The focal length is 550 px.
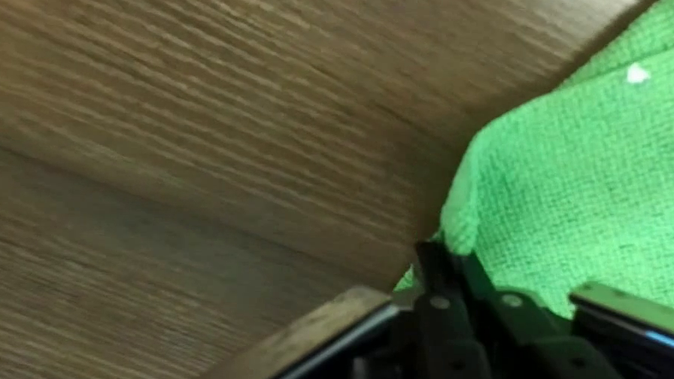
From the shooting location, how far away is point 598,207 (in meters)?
0.161

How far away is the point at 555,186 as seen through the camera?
161 mm

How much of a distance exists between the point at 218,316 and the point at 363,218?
6.1cm

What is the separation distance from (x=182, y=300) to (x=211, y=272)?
0.050 feet

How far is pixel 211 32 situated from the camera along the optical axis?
15.4 centimetres

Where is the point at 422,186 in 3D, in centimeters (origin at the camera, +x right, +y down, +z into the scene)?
(2.6, -0.1, 16.8)

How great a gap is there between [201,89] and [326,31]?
1.54 inches

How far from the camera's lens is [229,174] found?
0.169 m

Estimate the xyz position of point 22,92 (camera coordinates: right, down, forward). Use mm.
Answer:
(-89, -28, 164)

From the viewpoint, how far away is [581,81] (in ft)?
0.506

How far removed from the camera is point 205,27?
0.154 meters

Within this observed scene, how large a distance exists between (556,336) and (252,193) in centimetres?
9.9

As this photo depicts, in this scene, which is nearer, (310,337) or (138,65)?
(310,337)

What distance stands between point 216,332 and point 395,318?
90 mm

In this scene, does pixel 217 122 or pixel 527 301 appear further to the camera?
pixel 217 122

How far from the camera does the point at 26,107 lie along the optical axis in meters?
0.165

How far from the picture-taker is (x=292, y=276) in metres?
0.180

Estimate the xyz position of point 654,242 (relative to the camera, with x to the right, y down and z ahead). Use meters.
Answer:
(0.096, 0.016, 0.163)

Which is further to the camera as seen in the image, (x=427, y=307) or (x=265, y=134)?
(x=265, y=134)

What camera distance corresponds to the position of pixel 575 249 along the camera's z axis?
0.165 m
